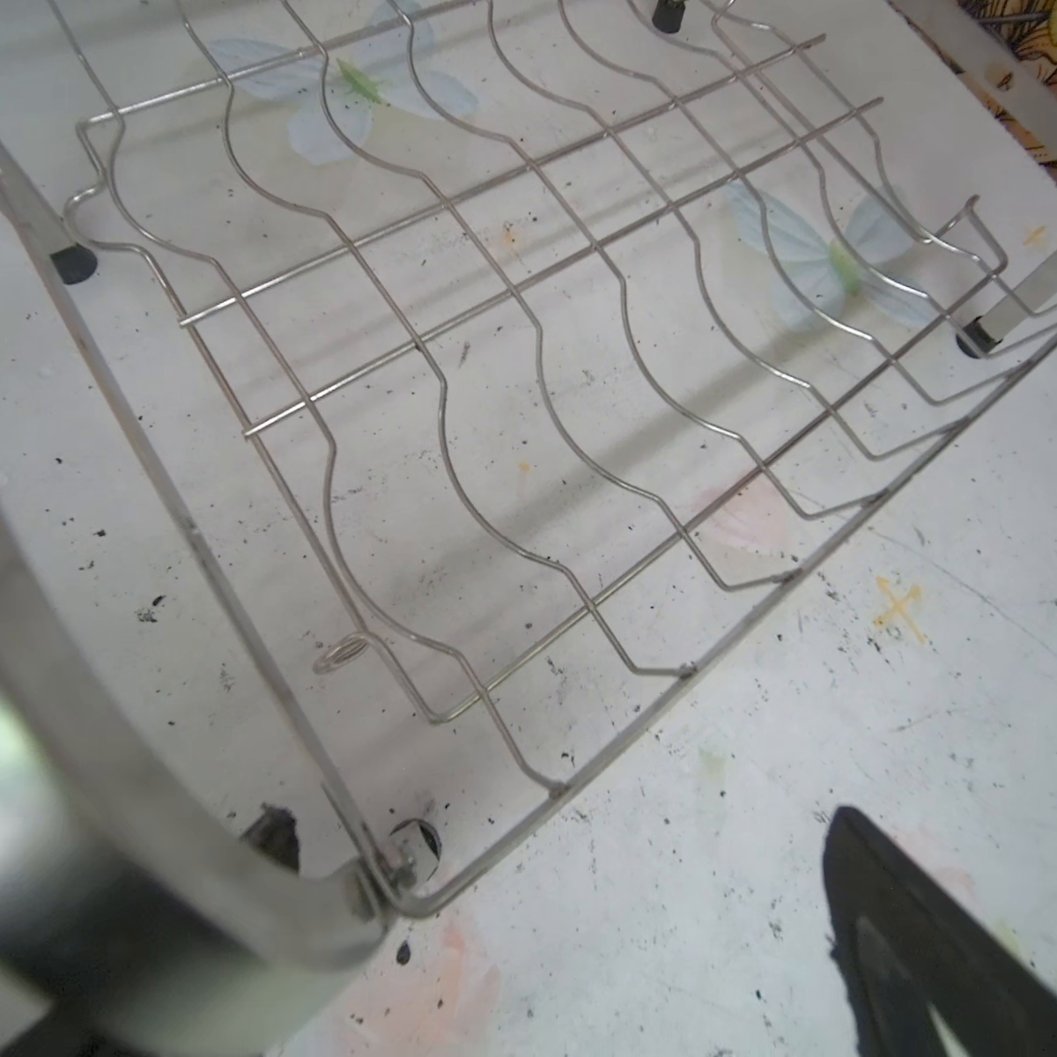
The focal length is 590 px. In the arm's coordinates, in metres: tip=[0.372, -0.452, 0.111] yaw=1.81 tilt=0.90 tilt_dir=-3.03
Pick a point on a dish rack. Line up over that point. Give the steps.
Dish rack: pixel (589, 324)
Where the gripper would land: (510, 826)
Error right in the picture ≈ 0.028 m
Error up in the picture ≈ 0.173 m
Picture right, in the arm's axes = (cos(yaw), sin(yaw)) = (cos(1.81), sin(1.81)) = (-0.237, 0.972)
Picture up, in the arm's axes = (-sin(yaw), cos(yaw)) = (-0.972, -0.237)
Move = error right × picture right + error up × picture up = 0.028 × (-0.237, 0.972) + 0.173 × (-0.972, -0.237) = (-0.175, -0.014) m
Goal = tip + move = (0.372, -0.452) + (-0.175, -0.014) = (0.197, -0.466) m
Distance to move = √((-0.175)² + (-0.014)²) = 0.176 m
Lined up before moving (within 0.02 m)? 0.176 ≥ 0.02, so no
